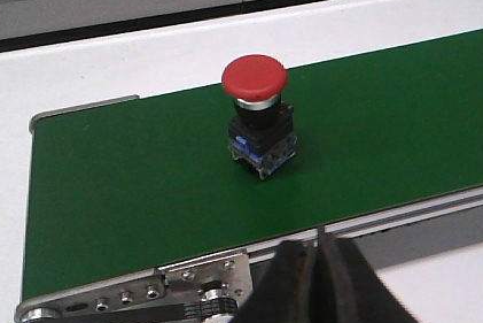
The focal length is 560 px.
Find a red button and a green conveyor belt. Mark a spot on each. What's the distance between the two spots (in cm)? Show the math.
Red button: at (251, 77), depth ≈ 31.9 cm
Green conveyor belt: at (137, 189), depth ≈ 37.3 cm
Offset across the image ≈ 10.5 cm
Depth offset = 37.3 - 31.9 = 5.4 cm
Distance = √(offset across the image² + depth offset²) = √(10.5² + 5.4²) = 11.8 cm
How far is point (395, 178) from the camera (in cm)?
37.4
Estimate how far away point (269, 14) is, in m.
0.623
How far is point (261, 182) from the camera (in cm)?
37.5
